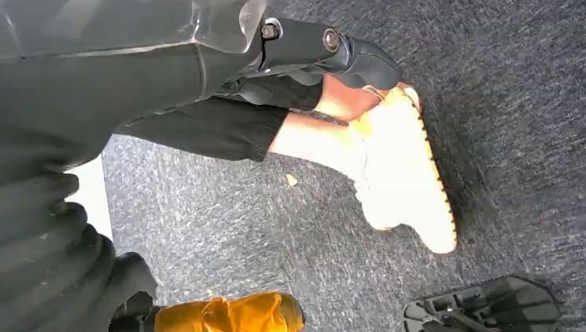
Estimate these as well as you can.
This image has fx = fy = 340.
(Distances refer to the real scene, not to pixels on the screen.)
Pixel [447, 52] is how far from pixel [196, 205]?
30.9in
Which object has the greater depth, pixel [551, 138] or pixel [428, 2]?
pixel [428, 2]
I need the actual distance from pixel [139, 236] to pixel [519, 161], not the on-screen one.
46.9in
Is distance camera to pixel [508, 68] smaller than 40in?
yes
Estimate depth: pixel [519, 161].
19.2in
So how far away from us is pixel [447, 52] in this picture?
22.3in
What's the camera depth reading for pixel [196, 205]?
40.2in
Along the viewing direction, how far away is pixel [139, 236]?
48.5in
